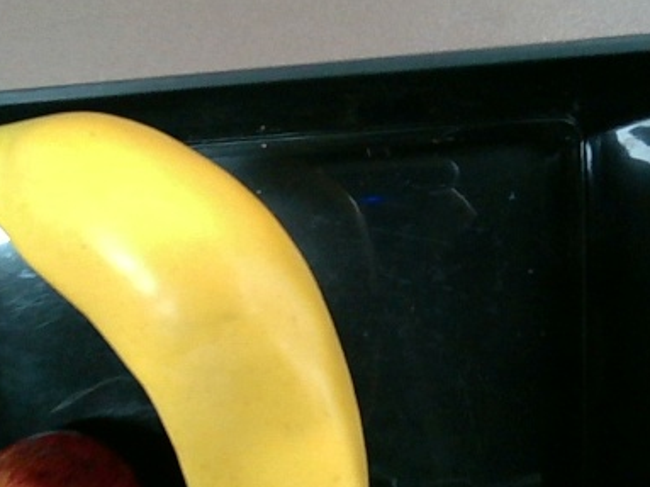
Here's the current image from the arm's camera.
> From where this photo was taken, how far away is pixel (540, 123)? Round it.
Roughly 24 cm.
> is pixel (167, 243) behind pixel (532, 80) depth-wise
No
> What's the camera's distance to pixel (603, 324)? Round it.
Approximately 24 cm.
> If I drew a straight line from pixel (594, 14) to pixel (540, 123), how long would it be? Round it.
approx 4 cm
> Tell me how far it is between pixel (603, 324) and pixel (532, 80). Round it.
roughly 11 cm
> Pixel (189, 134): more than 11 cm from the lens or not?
Yes
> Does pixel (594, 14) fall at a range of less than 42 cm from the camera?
Yes
